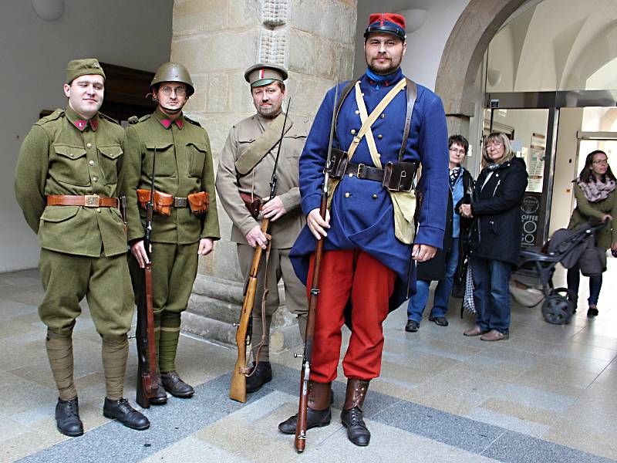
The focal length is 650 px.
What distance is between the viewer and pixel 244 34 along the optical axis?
4355mm

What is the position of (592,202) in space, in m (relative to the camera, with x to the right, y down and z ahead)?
(2.68, -0.27, 6.16)

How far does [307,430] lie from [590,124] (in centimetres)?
1171

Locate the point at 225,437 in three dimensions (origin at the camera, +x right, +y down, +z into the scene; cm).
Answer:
(-38, 94, 299)

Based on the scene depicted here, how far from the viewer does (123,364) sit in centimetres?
311

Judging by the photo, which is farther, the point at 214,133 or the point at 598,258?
the point at 598,258

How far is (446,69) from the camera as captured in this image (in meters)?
7.72

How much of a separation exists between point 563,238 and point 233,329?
3222 millimetres

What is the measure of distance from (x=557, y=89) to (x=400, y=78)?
8.84 meters

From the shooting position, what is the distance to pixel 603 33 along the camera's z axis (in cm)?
1084

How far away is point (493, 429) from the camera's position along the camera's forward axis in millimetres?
3230

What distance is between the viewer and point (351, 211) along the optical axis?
2.99 meters

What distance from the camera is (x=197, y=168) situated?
134 inches

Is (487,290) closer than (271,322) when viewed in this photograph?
No

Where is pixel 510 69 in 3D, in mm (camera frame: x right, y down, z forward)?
(3223, -2585, 10391)

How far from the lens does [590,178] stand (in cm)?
623

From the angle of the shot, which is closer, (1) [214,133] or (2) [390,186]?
(2) [390,186]

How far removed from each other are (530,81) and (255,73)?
8281 mm

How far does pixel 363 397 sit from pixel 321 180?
1.06 metres

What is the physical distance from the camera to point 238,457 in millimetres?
2795

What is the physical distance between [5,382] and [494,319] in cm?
350

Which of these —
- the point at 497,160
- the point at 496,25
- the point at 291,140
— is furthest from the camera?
the point at 496,25

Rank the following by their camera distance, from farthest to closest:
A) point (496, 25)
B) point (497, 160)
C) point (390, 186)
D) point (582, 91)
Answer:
point (582, 91)
point (496, 25)
point (497, 160)
point (390, 186)
